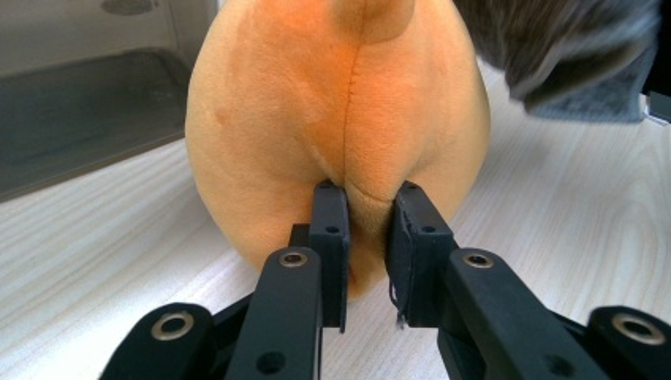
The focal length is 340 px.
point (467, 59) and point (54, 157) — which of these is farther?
point (54, 157)

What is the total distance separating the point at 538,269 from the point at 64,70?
34.8cm

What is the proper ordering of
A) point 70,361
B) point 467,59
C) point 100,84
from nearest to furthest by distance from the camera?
1. point 467,59
2. point 70,361
3. point 100,84

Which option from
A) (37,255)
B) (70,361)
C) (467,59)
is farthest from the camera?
(37,255)

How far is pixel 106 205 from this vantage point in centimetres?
18.3

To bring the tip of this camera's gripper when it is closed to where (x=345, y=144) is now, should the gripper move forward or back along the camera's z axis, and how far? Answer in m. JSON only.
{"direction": "back", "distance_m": 0.024}

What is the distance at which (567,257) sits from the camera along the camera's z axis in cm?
19.5

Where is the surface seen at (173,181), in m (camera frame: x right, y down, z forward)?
(-0.094, -0.005, 0.199)

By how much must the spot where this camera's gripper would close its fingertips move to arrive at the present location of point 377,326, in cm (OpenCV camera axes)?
(1.0, 5.6, 4.5)

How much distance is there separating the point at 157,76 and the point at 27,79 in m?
0.09

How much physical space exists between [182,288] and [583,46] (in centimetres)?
20.0

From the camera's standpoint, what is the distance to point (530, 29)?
0.14 meters

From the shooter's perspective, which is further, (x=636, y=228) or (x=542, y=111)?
(x=636, y=228)

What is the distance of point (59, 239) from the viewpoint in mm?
167

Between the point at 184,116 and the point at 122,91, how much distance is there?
5.4cm

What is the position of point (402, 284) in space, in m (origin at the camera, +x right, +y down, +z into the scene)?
(0.016, 0.023, 0.083)

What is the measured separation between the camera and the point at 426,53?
86mm

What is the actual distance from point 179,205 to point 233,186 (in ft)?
0.34

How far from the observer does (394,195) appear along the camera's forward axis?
9.5 centimetres

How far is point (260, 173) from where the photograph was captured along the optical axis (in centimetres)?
9.8

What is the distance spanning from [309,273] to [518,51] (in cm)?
14.3

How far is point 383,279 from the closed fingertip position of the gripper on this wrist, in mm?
73

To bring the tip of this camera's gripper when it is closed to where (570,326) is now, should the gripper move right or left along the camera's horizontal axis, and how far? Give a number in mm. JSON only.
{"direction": "right", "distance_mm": 32}

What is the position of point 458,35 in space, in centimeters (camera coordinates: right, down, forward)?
(3.5, -4.4, 9.8)

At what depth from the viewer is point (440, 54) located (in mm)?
93

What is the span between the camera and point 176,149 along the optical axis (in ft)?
0.71

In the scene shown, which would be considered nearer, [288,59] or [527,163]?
[288,59]
